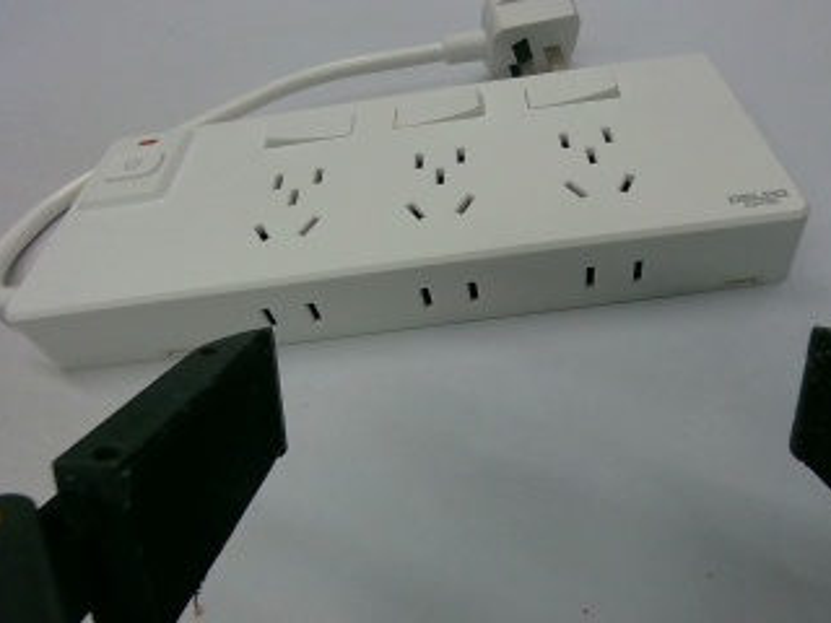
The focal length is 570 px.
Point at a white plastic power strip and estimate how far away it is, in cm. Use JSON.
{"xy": [582, 188], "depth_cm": 15.3}
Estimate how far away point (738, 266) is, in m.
0.150
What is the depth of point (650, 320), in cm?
15.3
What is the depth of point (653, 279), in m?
0.151
